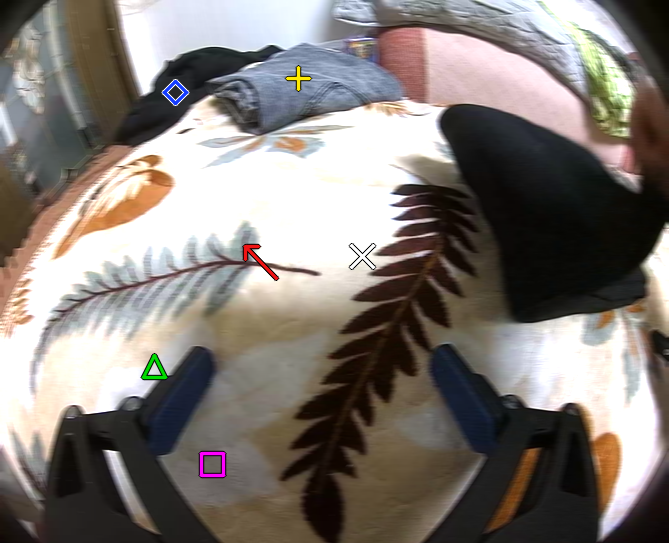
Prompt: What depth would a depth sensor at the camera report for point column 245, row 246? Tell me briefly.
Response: Estimated at 14.3 cm.

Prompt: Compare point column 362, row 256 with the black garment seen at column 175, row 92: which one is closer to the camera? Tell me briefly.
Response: Going with point column 362, row 256.

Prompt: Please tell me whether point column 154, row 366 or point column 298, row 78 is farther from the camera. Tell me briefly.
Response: It would be point column 298, row 78.

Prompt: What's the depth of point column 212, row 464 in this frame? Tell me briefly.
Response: The camera is 7.5 cm from point column 212, row 464.

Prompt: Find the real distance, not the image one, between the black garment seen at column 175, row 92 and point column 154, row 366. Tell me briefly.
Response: approx 50.8 cm

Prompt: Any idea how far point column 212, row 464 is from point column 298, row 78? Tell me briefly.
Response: 39.1 cm or so.

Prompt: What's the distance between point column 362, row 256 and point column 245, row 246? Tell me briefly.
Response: They're about 6.6 cm apart.

